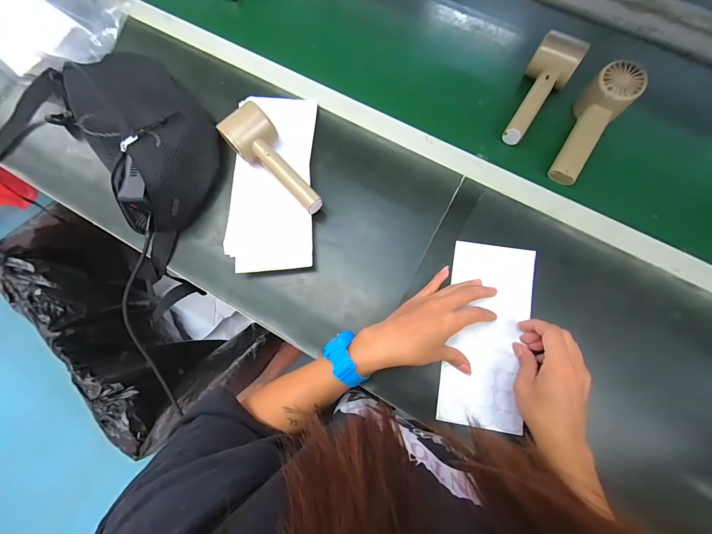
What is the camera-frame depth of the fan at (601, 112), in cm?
41.7
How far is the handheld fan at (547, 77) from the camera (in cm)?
42.7
